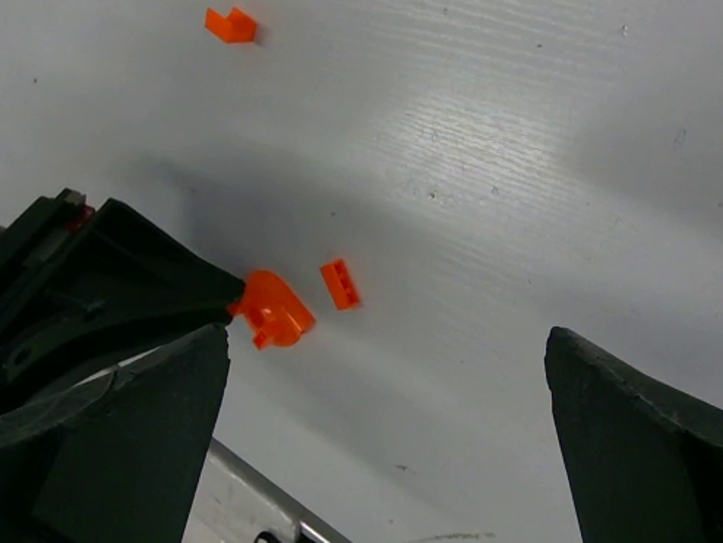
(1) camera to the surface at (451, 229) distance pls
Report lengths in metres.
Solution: 0.237
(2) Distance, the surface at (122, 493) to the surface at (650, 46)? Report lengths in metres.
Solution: 0.179
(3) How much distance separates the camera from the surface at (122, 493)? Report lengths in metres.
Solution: 0.099
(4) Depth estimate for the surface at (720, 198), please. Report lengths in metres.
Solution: 0.169
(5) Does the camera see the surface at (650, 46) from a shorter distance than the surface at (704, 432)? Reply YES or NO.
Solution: NO
